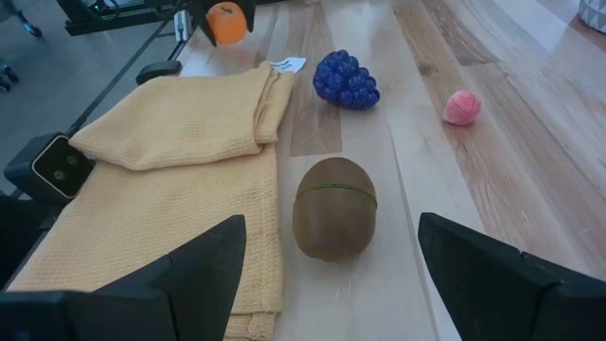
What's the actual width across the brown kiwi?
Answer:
~1.9 inches
